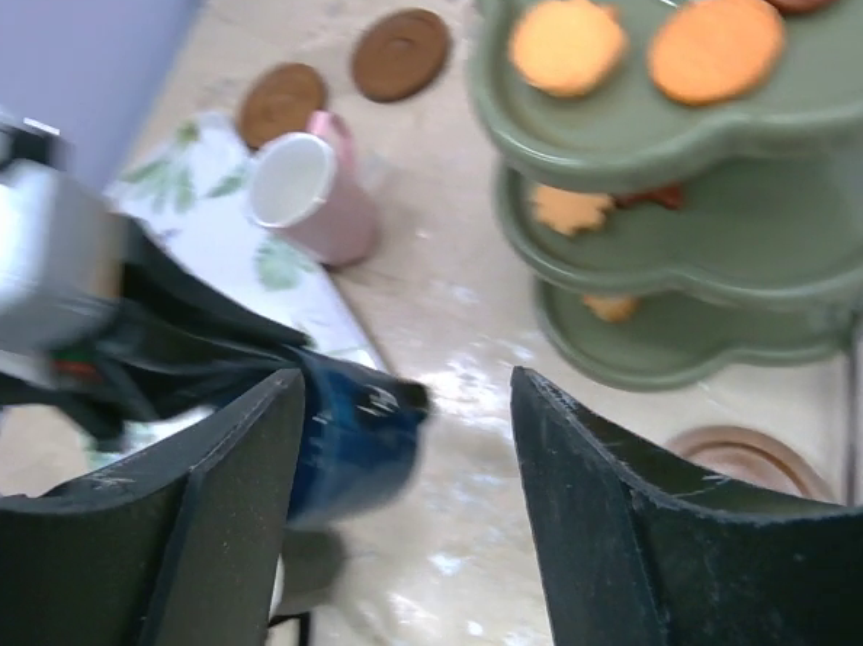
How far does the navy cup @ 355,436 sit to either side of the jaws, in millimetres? left by 23 mm
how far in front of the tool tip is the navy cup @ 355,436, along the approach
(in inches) 1.6 in
